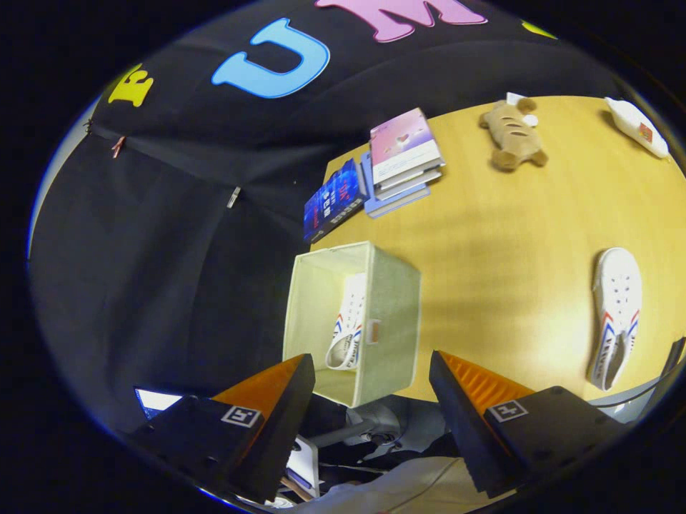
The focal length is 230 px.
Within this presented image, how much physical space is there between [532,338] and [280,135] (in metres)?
1.04

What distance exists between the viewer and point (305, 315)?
467mm

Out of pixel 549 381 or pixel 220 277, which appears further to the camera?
pixel 220 277

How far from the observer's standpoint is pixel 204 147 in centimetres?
82.7

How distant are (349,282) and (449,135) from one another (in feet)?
1.66

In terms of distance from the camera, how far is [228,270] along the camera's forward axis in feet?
3.13

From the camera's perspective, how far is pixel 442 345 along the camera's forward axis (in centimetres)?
36.5

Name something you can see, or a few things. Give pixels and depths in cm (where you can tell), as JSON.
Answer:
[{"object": "wooden table", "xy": [517, 235], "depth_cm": 32.1}, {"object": "dark blue book", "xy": [334, 200], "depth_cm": 64.4}, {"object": "plush toy", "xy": [511, 135], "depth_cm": 30.0}, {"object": "pale fabric storage box", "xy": [395, 335], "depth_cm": 34.8}, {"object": "white packet", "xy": [638, 127]}]

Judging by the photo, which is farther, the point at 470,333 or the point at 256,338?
the point at 256,338

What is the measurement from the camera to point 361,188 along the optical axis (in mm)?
573

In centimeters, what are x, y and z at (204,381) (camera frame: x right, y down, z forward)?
(-63.2, 59.8, 74.3)

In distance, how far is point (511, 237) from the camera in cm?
32.9

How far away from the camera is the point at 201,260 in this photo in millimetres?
899

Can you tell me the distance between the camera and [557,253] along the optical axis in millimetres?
258

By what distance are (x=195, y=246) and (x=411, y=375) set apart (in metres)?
0.99

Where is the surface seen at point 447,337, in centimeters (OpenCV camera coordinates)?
(18.3, 16.4, 36.3)

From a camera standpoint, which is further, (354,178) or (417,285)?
(354,178)

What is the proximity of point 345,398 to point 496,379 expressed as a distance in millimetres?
281
